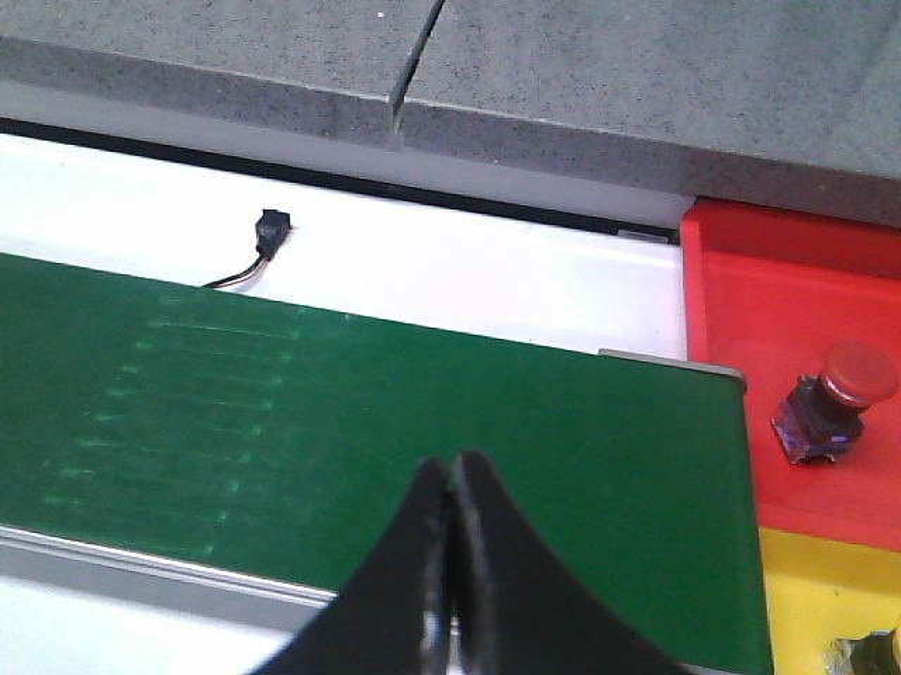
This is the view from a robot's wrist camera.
[request] If arms enter from the left and right edges of the photo and the nearer arm always does the grasp, should the right arm take the yellow tray near column 831, row 589?
[reply] yes
[request] Should a planner that only sees the right half of the picture be able to grasp the red button near column 859, row 376?
[reply] yes
[request] Suppose the red button near column 859, row 376 were carried across to the other side of the gripper. Would the gripper then be to the left of it, as the camera sees it?
[reply] no
